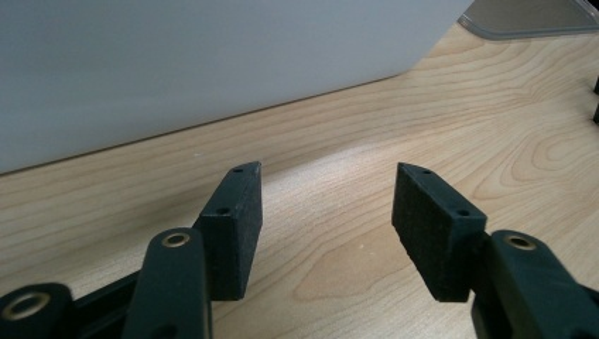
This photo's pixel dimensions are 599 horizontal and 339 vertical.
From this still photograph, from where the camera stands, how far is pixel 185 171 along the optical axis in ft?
0.443

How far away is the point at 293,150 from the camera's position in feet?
0.523

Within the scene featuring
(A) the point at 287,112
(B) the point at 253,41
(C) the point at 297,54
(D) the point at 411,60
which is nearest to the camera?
(B) the point at 253,41

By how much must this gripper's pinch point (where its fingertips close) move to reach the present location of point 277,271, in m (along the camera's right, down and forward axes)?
(-0.019, 0.035, 0.013)

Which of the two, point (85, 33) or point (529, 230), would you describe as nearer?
point (85, 33)

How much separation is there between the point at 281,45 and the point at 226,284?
90mm

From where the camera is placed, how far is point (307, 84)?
0.527ft

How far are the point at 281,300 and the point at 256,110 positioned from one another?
9.5cm

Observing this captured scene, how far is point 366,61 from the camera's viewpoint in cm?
17.0

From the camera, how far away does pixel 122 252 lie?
0.113m

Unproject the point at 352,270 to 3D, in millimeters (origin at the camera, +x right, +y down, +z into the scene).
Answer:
(24, 45, 137)

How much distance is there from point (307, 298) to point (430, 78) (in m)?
0.189

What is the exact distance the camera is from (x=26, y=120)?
9.2 centimetres

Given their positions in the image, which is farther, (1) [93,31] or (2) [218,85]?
(2) [218,85]

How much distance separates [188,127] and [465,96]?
8.07 inches

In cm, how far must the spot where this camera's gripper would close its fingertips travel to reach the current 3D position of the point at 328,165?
4.9

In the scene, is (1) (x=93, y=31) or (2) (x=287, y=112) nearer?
(1) (x=93, y=31)

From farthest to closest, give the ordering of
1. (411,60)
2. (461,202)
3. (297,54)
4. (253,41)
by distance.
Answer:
(411,60), (297,54), (253,41), (461,202)

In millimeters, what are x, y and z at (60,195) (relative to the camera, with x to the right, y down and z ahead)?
(-90, 10, 114)

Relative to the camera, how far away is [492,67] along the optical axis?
27.2 centimetres

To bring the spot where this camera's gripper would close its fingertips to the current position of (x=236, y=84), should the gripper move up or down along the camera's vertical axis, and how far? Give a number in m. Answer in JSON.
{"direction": "up", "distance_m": 0.044}

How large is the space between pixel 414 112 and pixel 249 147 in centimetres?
11.9

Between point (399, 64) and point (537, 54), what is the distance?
225mm

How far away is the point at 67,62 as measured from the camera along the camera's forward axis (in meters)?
0.081

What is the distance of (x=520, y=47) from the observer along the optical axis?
1.027 ft

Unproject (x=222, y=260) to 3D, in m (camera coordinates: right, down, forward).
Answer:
(-0.019, 0.022, 0.074)

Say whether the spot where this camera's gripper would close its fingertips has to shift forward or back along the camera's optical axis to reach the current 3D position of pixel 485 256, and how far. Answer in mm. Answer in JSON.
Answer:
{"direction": "back", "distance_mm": 46}
